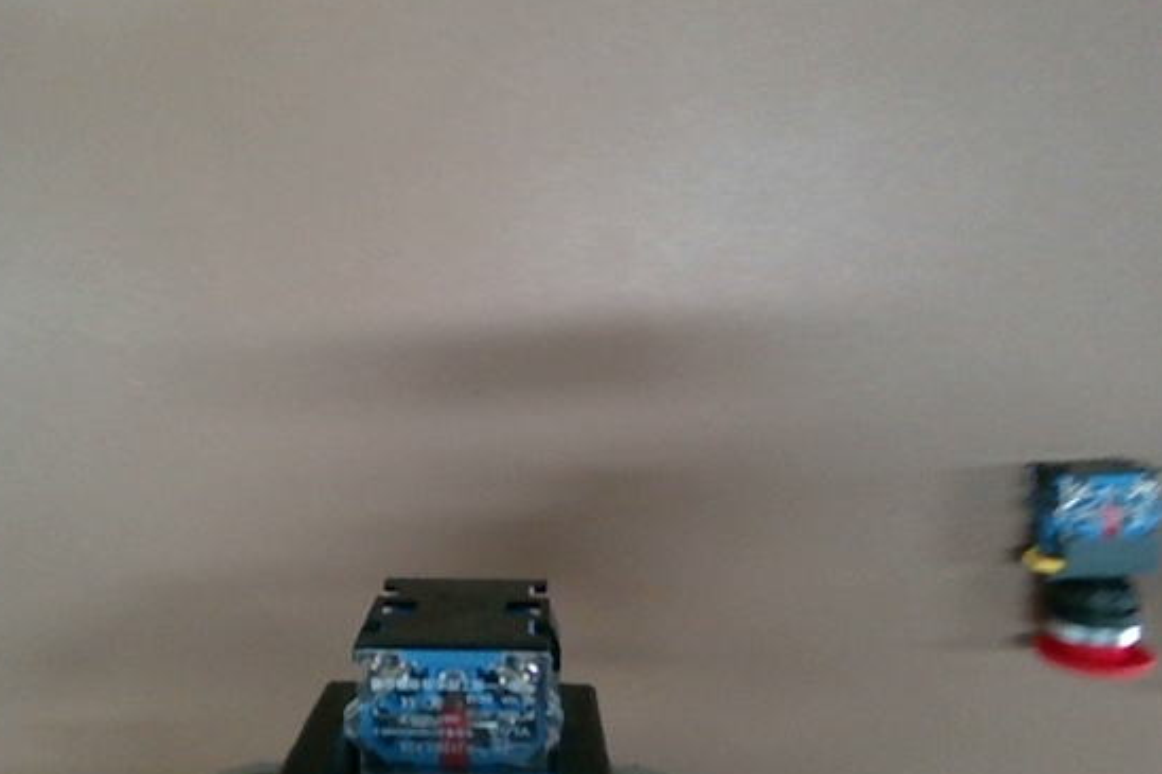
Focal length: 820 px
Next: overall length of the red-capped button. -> 0.080 metres.
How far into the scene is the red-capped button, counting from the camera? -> 0.295 metres.
